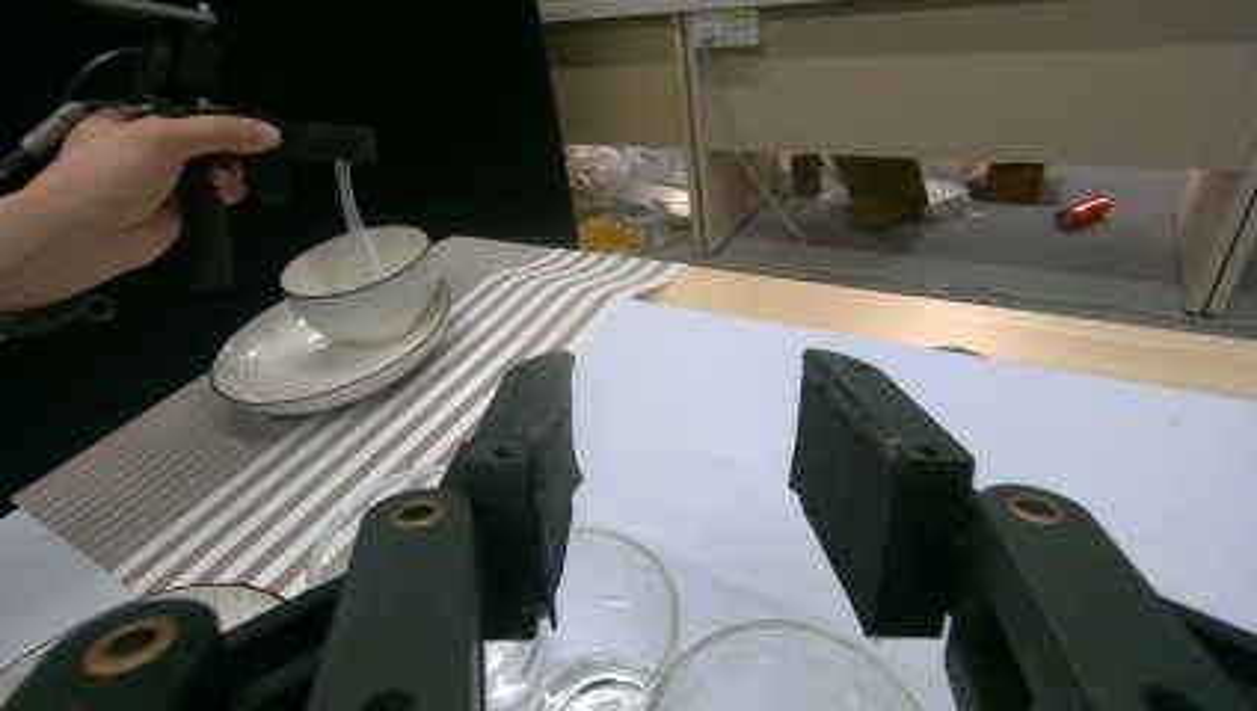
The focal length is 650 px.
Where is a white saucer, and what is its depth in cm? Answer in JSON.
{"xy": [286, 371], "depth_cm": 50.3}
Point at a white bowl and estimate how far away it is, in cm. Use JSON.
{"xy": [377, 259], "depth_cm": 53.0}
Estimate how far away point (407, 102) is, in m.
1.222
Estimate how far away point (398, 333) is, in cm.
50.0
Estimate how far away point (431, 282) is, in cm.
50.3
